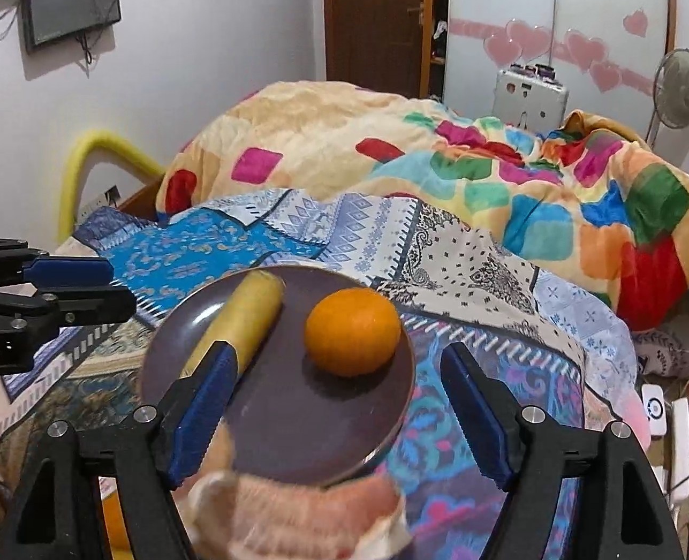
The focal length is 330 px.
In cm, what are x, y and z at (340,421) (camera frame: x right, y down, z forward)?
(-0.2, 8.9, 19.6)

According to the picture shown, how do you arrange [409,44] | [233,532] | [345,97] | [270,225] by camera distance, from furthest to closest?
[409,44], [345,97], [270,225], [233,532]

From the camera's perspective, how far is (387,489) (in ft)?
0.507

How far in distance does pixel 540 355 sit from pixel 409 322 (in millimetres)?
114

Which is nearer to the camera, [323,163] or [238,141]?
[323,163]

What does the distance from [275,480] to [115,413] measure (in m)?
0.140

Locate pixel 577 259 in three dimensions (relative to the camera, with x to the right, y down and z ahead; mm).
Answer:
(342, -26, 398)

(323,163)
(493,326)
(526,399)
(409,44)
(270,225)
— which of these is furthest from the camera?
(409,44)

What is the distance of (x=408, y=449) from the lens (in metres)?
0.188

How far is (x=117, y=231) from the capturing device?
553mm

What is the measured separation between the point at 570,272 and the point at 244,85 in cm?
195.9

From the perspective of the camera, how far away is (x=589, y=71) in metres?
1.179

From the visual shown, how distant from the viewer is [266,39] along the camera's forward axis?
1.692m

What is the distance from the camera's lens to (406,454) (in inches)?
7.29

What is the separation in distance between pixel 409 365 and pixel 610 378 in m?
0.359

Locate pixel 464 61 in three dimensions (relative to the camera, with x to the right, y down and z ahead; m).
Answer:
(0.697, -1.238, 1.501)

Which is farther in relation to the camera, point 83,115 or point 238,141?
point 83,115

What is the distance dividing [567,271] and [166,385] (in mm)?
493

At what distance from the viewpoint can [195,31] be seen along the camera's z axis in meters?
1.170

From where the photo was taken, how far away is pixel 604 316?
1.202 ft

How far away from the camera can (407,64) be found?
208.4cm

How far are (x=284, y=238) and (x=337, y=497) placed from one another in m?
0.373

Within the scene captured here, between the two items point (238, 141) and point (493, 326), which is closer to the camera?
point (493, 326)
